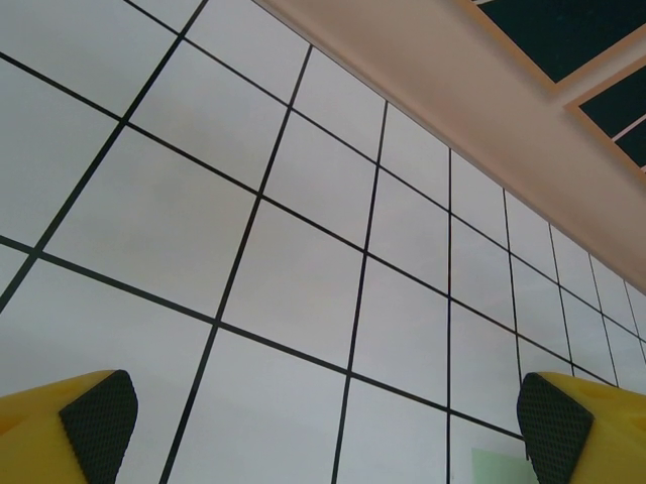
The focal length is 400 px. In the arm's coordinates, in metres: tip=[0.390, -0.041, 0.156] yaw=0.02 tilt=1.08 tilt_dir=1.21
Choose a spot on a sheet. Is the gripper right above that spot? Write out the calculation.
Sheet: at (497, 468)
Going straight down, the gripper lands at: (159, 426)
Error right in the picture ≈ 0.268 m
Error up in the picture ≈ -0.020 m
Picture right, in the arm's axes = (cos(yaw), sin(yaw)) = (cos(0.02), sin(0.02)) = (1.000, 0.020)
Picture up, in the arm's axes = (-sin(yaw), cos(yaw)) = (-0.020, 1.000)
Move = error right · picture right + error up · picture up = 0.268 · (1.000, 0.020) + (-0.020) · (-0.020, 1.000) = (0.268, -0.015) m
New position = tip + move = (0.390, -0.041) + (0.268, -0.015) = (0.658, -0.056) m
Distance to move = √(0.268² + (-0.015)²) = 0.268 m
Lined up (within 0.02 m)? 0.268 ≥ 0.02, so no
